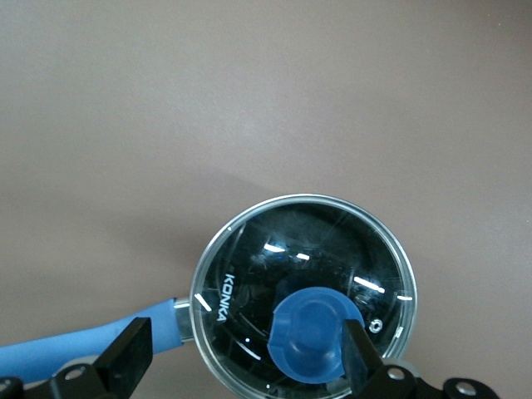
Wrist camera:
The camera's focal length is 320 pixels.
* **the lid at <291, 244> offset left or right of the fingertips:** right 3 centimeters
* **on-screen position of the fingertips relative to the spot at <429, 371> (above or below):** above
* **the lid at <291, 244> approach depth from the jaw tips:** 8 centimeters
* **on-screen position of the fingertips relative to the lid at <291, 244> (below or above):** below
